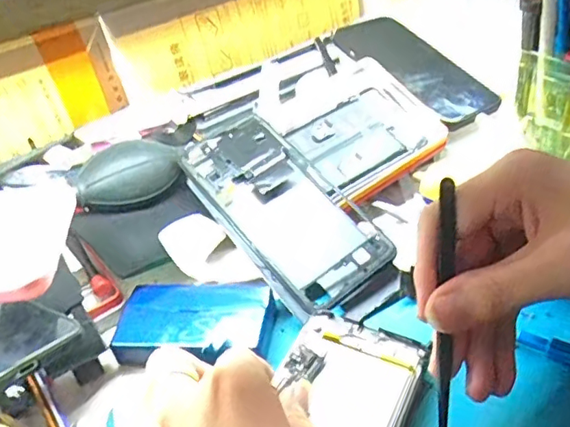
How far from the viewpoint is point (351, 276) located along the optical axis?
0.341m

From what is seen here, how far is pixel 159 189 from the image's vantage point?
1.247 ft

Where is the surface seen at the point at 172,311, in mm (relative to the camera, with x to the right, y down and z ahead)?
(-67, 59, 325)

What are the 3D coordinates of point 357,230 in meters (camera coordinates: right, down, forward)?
(0.049, 0.011, 0.364)

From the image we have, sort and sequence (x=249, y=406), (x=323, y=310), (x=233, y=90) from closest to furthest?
(x=249, y=406)
(x=323, y=310)
(x=233, y=90)

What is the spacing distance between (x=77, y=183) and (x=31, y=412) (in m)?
0.144

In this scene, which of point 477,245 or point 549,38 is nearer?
point 477,245

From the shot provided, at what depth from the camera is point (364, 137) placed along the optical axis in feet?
1.349

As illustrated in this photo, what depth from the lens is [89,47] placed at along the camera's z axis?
0.814ft

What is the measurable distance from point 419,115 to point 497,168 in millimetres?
181

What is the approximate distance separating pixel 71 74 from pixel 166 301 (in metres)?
0.147

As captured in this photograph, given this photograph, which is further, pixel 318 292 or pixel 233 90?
pixel 233 90

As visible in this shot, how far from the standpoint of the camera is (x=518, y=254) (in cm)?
24.4

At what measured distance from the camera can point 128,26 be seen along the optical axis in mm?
258

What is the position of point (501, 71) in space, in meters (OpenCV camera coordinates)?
(0.177, -0.116, 0.444)

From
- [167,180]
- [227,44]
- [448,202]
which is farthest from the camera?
[167,180]

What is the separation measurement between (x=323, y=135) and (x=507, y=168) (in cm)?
18.3

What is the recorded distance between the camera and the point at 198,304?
1.072 feet

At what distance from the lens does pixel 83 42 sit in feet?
0.806

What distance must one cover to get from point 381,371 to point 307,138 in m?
0.190

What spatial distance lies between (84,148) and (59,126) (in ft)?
0.502

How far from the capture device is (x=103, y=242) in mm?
353

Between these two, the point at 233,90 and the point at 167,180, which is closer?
the point at 167,180
